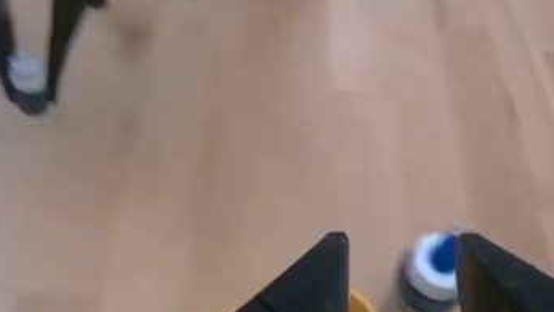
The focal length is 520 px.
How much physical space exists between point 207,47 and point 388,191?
0.621 ft

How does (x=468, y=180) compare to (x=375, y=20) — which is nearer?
(x=468, y=180)

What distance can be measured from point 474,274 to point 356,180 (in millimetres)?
270

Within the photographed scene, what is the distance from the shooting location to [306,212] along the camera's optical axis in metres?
0.35

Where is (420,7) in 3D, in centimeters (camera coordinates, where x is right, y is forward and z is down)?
(13.1, 46.9, -13.6)

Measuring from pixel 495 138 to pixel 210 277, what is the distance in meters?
0.23

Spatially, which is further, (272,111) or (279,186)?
(272,111)

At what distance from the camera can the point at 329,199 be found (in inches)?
13.85

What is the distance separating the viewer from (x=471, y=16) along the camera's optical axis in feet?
1.52

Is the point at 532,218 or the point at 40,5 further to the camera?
the point at 40,5

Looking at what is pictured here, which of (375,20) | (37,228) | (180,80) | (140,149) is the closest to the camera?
(37,228)

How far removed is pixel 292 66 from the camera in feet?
1.39

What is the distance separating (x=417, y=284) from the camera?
229 mm

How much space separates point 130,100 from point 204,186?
95 mm

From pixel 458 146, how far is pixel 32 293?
294 mm

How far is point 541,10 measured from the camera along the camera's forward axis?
18.50 inches

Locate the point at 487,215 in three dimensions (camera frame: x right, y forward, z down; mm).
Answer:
(145, 344, 41)

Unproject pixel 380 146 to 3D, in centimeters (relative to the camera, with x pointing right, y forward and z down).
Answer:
(7.6, 37.8, -0.7)

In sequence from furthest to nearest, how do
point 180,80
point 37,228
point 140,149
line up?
point 180,80
point 140,149
point 37,228

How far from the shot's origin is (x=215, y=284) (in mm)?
318

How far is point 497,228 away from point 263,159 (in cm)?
16.8

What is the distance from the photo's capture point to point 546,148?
37.7 cm

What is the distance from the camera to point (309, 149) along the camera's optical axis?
0.38 metres
